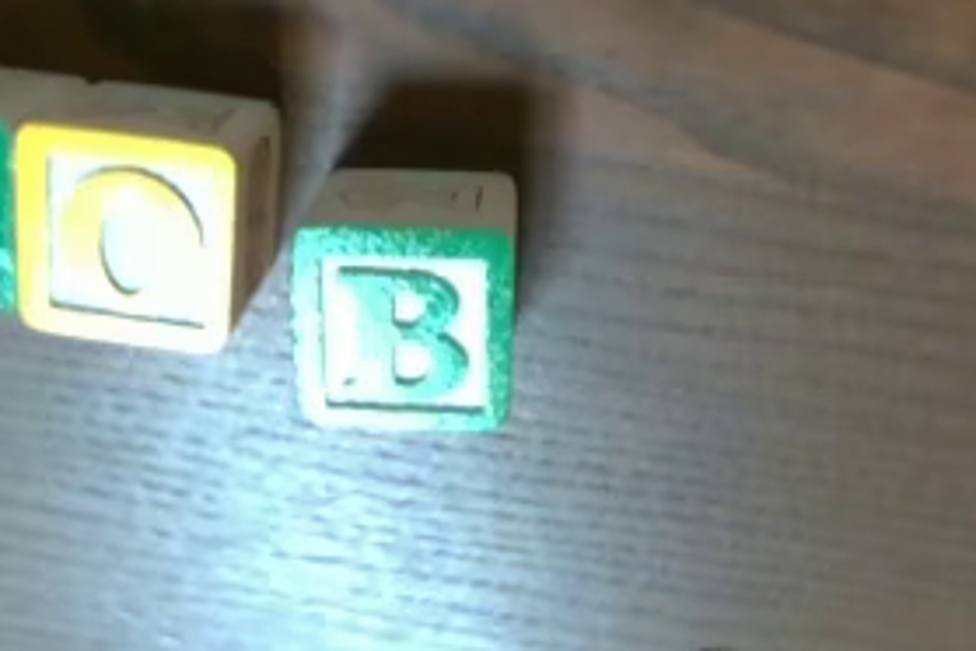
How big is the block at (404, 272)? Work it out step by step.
Actual span ~ 3.9 cm
Opposite edges: (404, 173), (404, 428)
Apparent span = 428 - 173 = 255 px
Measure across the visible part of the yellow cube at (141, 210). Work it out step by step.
Actual span ~ 3.7 cm
Opposite edges: (127, 341), (155, 87)
Apparent span = sqrt((155 - 127)**2 + (341 - 87)**2) = 256 px
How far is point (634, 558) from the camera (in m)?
0.205
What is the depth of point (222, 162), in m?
0.149
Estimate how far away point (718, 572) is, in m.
0.205
